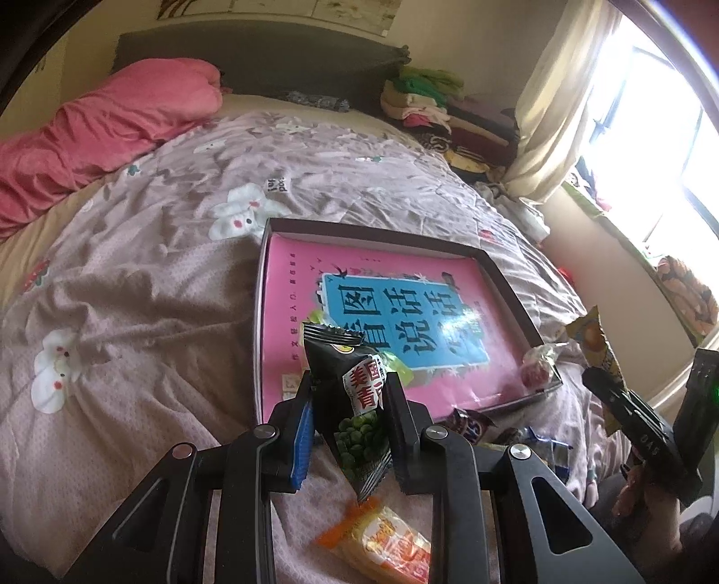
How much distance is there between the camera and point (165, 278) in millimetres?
193

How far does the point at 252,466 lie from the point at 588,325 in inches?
9.94

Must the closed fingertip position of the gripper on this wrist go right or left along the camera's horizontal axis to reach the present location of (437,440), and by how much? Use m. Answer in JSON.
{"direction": "right", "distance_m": 0.025}

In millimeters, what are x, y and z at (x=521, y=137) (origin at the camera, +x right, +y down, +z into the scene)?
(1127, -1146, 1354)

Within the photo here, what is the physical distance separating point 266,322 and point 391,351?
0.110 m

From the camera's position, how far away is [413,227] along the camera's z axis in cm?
43.3

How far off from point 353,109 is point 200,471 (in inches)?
80.49

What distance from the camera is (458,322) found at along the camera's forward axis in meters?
0.290

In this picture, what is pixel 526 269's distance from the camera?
45.0cm

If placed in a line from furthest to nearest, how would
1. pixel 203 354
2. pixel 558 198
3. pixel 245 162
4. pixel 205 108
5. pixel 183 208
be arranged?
pixel 558 198
pixel 205 108
pixel 245 162
pixel 183 208
pixel 203 354

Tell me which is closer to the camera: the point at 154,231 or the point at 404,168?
the point at 154,231

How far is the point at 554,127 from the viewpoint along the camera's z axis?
107.8cm

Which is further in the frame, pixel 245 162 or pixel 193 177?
pixel 245 162

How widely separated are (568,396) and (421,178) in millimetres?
629

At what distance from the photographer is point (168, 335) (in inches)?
7.32

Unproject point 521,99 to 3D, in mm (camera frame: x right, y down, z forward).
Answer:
(1189, -1470, 1266)

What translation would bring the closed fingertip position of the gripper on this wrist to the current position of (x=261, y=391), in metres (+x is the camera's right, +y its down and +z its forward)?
(-0.065, 0.025, 0.054)

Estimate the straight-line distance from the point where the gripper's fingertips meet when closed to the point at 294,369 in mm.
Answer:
87

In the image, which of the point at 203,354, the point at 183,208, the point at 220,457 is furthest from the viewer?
the point at 183,208

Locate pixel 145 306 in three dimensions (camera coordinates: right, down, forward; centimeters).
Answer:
(-17.2, -0.1, 18.3)

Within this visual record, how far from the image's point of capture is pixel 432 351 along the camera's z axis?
0.831 feet

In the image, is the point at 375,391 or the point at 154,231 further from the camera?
the point at 154,231

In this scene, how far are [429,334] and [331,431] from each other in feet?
0.608

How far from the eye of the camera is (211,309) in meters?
0.200

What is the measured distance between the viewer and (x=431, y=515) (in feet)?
0.508

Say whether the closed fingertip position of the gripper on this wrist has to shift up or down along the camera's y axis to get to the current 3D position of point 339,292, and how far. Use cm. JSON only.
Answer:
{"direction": "up", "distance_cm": 4.9}

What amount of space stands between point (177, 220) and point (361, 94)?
185.5 centimetres
